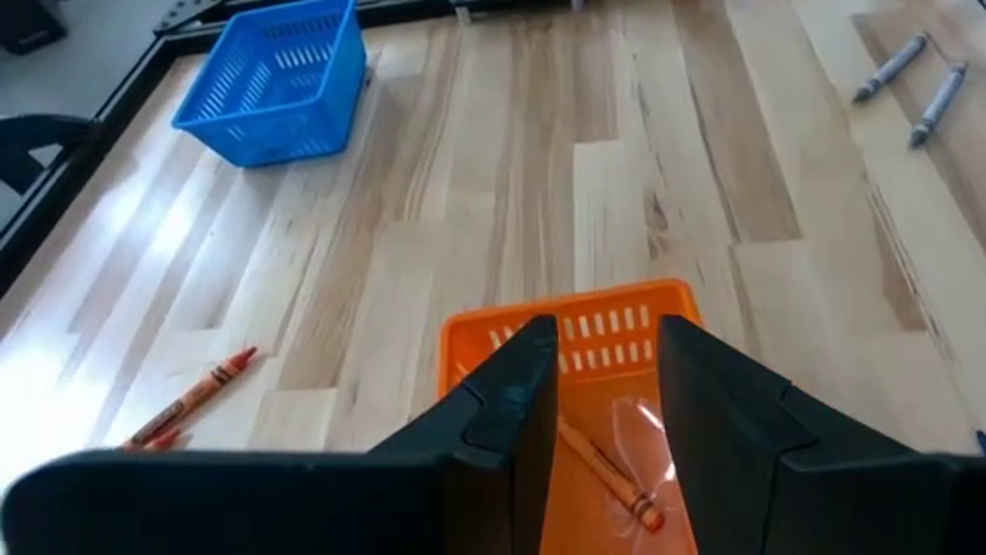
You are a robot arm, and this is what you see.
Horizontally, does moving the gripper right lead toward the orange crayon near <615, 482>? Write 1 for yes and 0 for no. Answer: 1
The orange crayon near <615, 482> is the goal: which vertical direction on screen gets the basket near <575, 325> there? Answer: down
